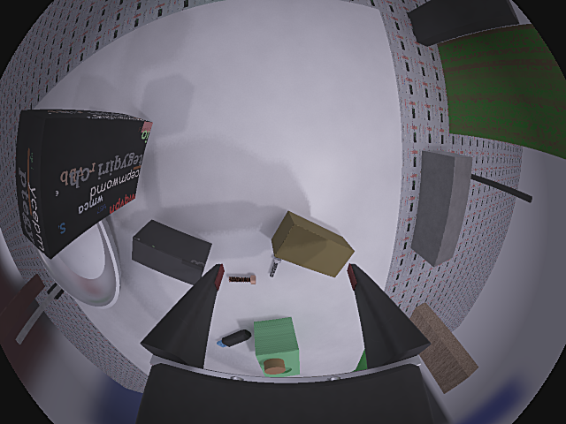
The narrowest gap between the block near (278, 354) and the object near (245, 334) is 0.007 metres.
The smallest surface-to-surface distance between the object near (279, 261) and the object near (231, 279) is 0.013 metres.
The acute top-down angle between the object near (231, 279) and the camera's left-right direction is 5 degrees.
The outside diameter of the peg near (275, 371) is 0.023 metres.
